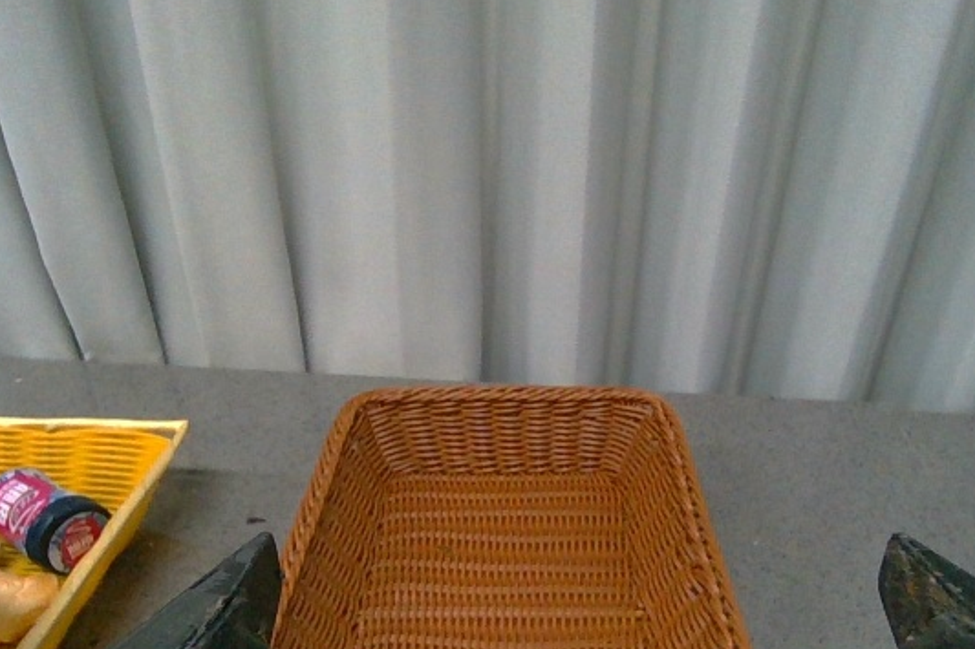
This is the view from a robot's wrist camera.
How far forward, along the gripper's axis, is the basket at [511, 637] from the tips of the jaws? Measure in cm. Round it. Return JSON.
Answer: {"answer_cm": 21}
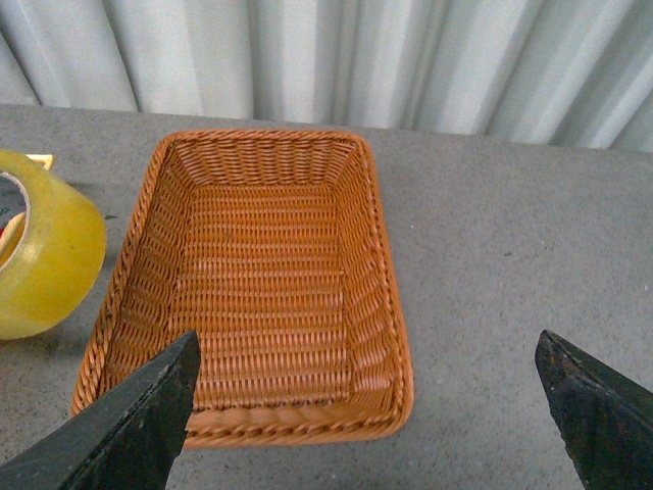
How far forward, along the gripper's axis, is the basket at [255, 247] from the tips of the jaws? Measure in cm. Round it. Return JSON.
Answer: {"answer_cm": 30}
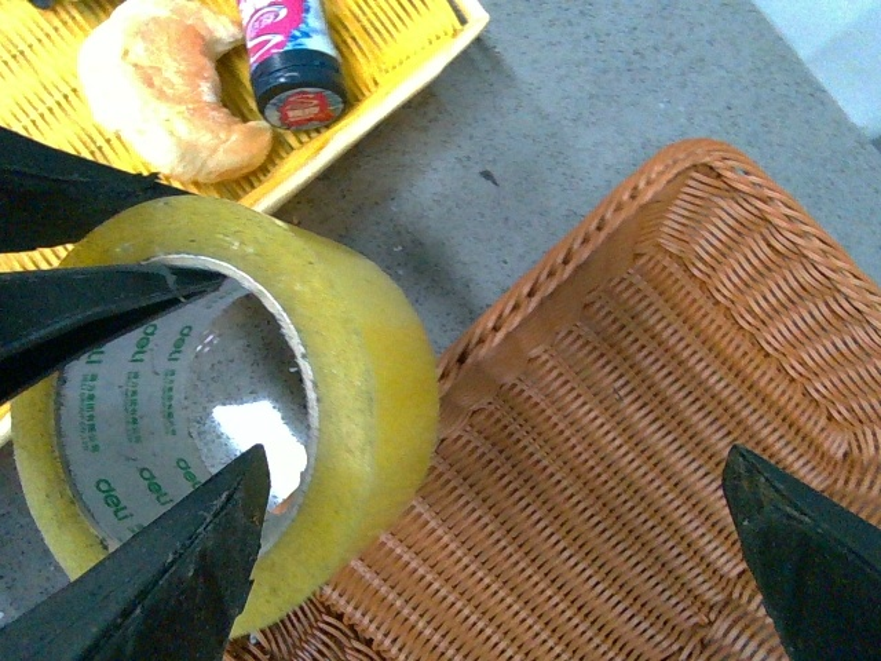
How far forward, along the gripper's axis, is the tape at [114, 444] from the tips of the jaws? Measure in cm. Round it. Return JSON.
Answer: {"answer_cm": 4}
